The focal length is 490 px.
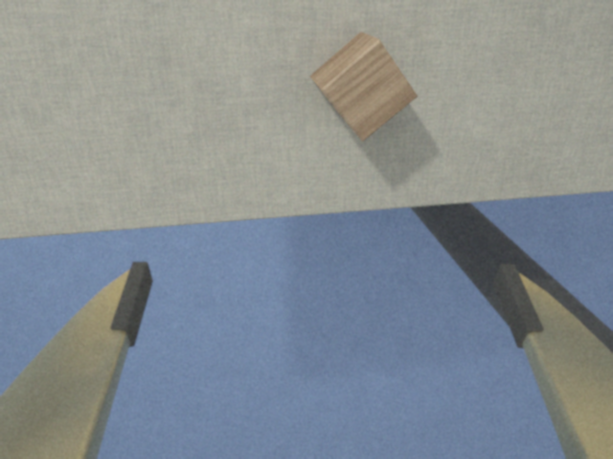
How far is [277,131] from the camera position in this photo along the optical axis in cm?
34.5

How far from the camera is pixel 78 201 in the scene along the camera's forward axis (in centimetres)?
34.5

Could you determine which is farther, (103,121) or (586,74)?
(586,74)

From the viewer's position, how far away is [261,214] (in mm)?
373

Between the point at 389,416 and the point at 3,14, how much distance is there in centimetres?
137.2

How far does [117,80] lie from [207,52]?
0.060m

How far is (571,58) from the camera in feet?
1.168

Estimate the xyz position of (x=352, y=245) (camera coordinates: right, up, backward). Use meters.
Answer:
(0.106, -0.036, -1.123)

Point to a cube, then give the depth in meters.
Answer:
(364, 84), 0.296 meters

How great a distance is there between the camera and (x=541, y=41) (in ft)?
1.137

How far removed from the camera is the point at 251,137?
344mm

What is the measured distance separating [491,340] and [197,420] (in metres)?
0.818

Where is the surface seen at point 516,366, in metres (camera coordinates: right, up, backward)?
(0.601, -0.393, -1.404)

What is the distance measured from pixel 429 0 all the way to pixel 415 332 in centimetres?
106.4

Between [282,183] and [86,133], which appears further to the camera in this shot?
[282,183]

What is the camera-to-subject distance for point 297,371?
1274mm

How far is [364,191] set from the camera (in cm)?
37.8
